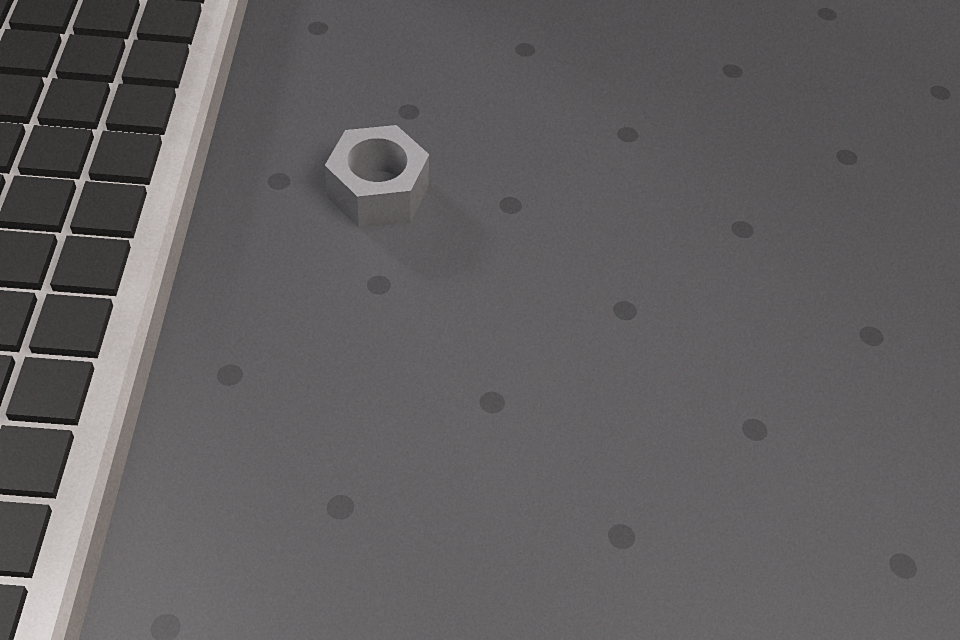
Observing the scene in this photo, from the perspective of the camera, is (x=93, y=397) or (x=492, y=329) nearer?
(x=93, y=397)

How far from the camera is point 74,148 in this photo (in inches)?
12.59

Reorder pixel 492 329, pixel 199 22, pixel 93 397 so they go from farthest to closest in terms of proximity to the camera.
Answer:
pixel 199 22 → pixel 492 329 → pixel 93 397

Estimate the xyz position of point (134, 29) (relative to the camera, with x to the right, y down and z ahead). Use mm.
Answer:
(-104, -88, 354)

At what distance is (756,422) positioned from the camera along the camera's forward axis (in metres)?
0.301

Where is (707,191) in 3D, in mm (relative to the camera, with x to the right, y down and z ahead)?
(68, -38, 348)

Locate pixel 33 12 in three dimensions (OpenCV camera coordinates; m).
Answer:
(-0.134, -0.092, 0.351)

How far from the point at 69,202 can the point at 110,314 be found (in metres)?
0.039

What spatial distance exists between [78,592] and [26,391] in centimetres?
5.1

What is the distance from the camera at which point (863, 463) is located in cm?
29.6

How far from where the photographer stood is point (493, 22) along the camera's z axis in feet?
1.269

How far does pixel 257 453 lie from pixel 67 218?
0.274ft

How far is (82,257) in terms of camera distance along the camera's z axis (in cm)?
29.8

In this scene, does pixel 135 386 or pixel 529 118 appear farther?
pixel 529 118

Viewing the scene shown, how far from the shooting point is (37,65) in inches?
13.30

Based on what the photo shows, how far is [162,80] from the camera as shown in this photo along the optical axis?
13.30 inches

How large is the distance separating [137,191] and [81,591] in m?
0.110

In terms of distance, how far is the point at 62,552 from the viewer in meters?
0.254

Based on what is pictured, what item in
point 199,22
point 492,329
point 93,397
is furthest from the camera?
point 199,22

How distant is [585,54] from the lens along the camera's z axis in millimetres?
380

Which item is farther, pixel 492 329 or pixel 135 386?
pixel 492 329

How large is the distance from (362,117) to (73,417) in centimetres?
13.4

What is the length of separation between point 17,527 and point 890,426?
213 mm
